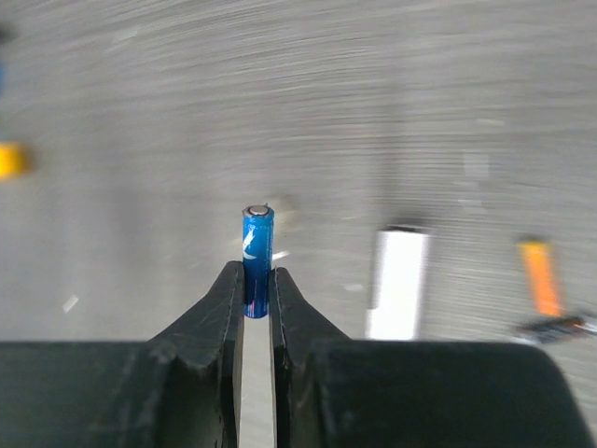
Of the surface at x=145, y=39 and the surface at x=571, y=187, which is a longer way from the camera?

surface at x=145, y=39

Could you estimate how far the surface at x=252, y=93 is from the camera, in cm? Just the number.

31

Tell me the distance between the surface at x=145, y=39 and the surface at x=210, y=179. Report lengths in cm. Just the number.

14

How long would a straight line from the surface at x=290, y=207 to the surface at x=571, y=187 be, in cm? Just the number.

17

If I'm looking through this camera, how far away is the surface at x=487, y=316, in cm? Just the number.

26

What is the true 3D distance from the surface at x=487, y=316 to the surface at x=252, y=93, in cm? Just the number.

23

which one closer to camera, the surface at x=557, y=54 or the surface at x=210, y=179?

surface at x=557, y=54

